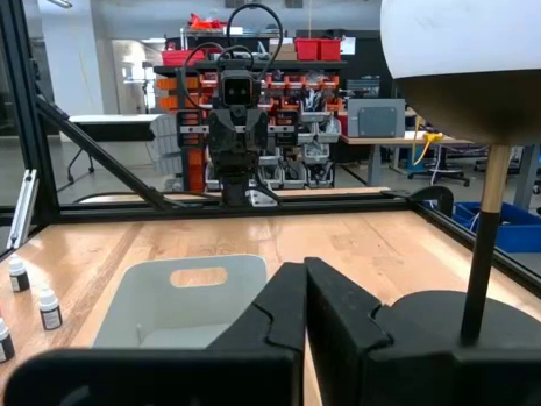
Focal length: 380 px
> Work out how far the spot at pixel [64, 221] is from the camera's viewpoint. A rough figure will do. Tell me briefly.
About 725 mm.
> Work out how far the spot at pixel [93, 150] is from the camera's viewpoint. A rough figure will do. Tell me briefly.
About 690 mm.
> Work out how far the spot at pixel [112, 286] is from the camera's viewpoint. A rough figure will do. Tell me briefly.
About 490 mm.
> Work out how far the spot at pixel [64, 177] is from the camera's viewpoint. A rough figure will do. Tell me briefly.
About 4356 mm.
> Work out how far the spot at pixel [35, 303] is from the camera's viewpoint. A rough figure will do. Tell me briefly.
About 454 mm.
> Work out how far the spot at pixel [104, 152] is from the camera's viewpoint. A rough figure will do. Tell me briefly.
About 697 mm.
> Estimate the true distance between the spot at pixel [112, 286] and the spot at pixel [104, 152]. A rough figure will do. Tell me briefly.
307 mm or so.
